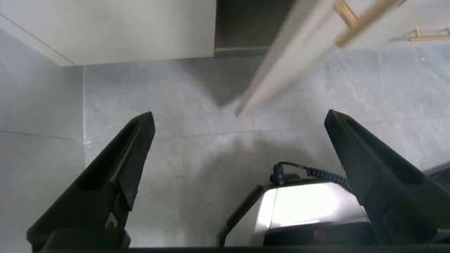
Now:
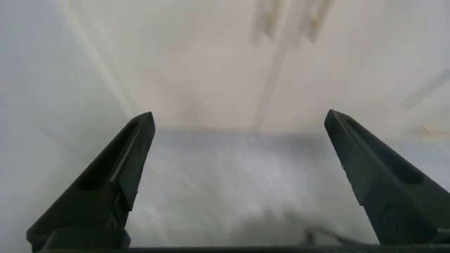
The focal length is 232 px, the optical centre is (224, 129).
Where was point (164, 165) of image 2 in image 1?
[114, 106]
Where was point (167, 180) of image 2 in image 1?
[121, 123]
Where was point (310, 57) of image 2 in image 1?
out of view
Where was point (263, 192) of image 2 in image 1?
[231, 123]
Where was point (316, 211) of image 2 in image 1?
[288, 135]
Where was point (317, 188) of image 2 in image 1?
[290, 111]
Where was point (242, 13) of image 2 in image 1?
out of view
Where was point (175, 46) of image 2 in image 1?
out of view
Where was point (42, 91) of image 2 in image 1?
out of view
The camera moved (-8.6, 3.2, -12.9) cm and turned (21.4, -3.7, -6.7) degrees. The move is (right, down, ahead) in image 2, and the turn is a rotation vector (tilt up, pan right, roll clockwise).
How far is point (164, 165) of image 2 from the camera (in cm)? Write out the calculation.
Match in image 1: (114, 106)
Lens distortion: small
Without the rotation = (114, 106) rotated by (-21.4, 3.7, 6.7) degrees = (128, 182)
Parallax in x = 128 - 164 = -36 px
Pixels from centre = 128 - 224 = -96 px
Depth = (focal length · move right - pixels from centre · move ahead) / parallax = (232 · (-8.6) - (-96) · (-12.9)) / (-36) = (-1995.2 - 1238.4) / (-36) = -3233.6 / (-36) = 89.8 cm
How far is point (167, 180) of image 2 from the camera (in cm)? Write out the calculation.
Match in image 1: (121, 123)
Lens distortion: small
Without the rotation = (121, 123) rotated by (-21.4, 3.7, 6.7) degrees = (130, 200)
Parallax in x = 130 - 167 = -37 px
Pixels from centre = 130 - 224 = -94 px
Depth = (focal length · move right - pixels from centre · move ahead) / parallax = (232 · (-8.6) - (-94) · (-12.9)) / (-37) = (-1995.2 - 1212.6) / (-37) = -3207.8 / (-37) = 86.7 cm
